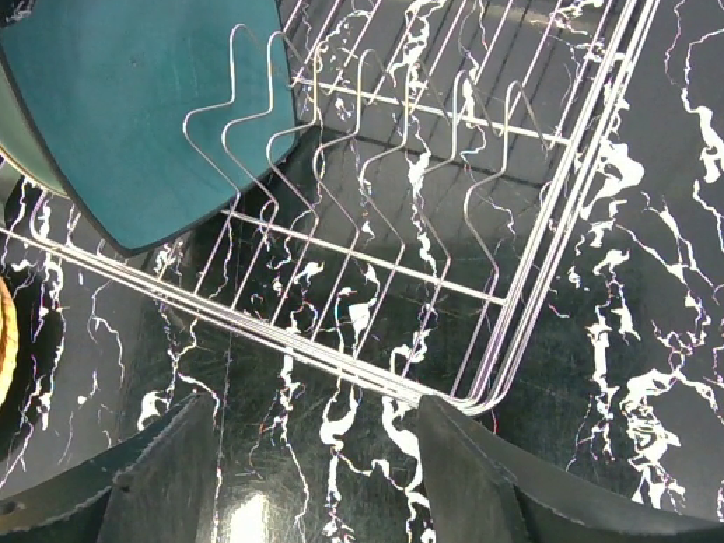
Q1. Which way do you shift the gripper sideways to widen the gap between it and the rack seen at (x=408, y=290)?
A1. left

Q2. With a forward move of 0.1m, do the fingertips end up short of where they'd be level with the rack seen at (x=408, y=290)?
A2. yep

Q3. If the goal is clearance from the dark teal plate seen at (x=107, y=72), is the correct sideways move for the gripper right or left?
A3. right

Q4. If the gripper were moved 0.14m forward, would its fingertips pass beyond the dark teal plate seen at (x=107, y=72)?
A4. nope

